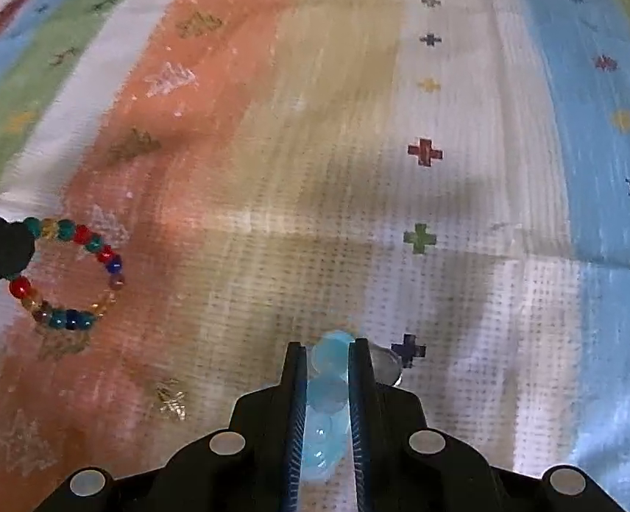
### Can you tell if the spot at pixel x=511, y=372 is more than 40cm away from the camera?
No

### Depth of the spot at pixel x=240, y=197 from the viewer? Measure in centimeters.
It's 25.4cm away.

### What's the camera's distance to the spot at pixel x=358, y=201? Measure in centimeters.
24.1cm.

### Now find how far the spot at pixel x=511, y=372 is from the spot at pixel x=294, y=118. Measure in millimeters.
approx 196mm

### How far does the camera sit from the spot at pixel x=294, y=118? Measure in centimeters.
Roughly 27.8cm.

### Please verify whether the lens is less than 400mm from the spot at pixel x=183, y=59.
Yes

